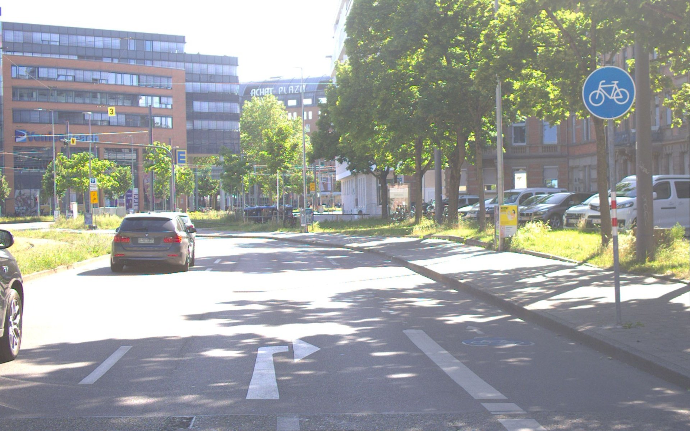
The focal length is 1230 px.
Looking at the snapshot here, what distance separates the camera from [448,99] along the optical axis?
1584 inches

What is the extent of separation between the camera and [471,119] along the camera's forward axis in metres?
42.9

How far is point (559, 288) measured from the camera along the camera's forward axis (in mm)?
20067

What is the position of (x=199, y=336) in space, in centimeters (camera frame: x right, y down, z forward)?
(-172, 150, 1486)

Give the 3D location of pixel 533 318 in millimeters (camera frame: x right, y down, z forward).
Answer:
(2608, 1460, 16848)

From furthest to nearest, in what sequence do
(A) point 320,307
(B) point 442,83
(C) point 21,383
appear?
1. (B) point 442,83
2. (A) point 320,307
3. (C) point 21,383

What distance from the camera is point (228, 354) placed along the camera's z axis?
42.8 ft

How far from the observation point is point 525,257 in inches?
1189

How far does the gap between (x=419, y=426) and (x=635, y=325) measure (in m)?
6.44

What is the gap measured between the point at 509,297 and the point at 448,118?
2188 centimetres

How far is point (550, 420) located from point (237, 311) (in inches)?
403

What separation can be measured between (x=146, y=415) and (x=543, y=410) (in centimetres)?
297

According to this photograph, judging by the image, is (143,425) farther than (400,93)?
No

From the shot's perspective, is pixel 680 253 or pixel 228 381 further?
pixel 680 253

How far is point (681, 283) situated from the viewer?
19642 millimetres

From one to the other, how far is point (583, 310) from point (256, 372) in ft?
21.0

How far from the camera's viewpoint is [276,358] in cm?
1275

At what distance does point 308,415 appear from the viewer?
30.2 ft

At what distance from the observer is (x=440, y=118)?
40.9 metres

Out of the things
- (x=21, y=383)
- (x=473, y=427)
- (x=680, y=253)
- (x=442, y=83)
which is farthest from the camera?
(x=442, y=83)

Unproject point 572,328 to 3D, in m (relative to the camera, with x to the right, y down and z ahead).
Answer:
(2.75, 1.39, 14.73)

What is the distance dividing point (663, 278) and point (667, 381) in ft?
32.7

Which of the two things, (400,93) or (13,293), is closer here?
(13,293)
